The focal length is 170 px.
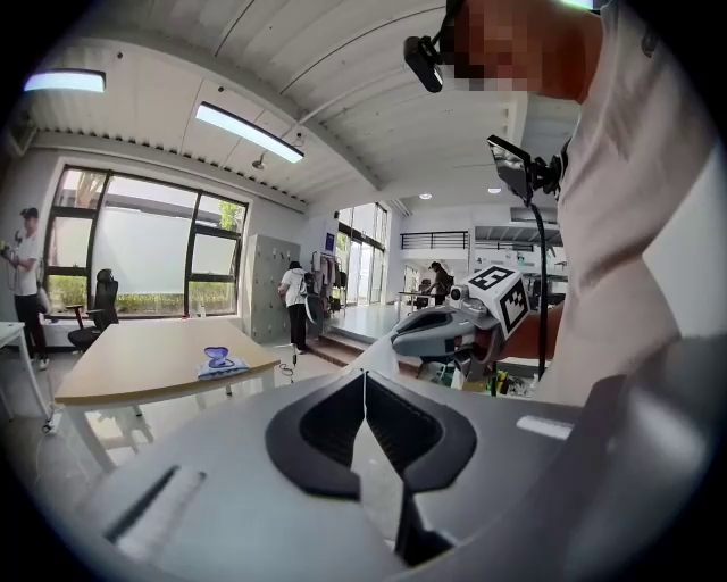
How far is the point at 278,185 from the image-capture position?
2.865 meters

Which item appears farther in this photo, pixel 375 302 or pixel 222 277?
pixel 375 302

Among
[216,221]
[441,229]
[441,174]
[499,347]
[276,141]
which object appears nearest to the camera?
[499,347]

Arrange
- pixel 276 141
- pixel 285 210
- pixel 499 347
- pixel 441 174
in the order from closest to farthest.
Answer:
pixel 499 347 → pixel 276 141 → pixel 441 174 → pixel 285 210

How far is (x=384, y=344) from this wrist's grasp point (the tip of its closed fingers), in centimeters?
10.0

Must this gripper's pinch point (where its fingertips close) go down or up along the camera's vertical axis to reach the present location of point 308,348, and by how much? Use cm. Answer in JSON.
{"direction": "down", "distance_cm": 96.9}

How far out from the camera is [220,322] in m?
1.206

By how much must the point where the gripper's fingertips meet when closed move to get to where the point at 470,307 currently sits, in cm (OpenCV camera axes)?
(13.3, -2.8, 9.2)

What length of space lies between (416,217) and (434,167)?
13.975ft

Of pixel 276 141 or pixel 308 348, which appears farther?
pixel 308 348

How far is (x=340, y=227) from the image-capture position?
5082 mm

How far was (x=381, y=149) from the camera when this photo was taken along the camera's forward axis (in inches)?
73.98

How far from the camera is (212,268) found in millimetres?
2599

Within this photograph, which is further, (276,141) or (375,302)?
(375,302)

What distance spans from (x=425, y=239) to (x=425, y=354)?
648.6 centimetres

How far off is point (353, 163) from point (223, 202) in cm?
258.6

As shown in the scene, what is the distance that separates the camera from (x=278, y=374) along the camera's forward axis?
6.296 feet

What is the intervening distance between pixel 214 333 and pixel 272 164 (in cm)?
262.4

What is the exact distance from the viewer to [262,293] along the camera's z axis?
2.753 m

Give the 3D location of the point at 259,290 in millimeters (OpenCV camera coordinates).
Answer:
(-1766, 41, 2697)

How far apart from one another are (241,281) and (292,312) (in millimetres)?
1272

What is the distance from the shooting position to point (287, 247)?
3084 millimetres

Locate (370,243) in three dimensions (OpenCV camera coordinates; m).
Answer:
(0.297, -1.565, 5.950)

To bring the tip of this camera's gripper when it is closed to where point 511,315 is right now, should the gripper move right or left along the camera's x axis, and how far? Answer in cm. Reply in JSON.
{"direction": "right", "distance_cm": 17.3}

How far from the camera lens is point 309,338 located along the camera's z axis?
3058mm

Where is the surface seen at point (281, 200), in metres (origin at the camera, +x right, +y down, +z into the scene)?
(-1.691, -1.823, 3.161)

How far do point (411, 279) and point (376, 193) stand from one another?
444.2cm
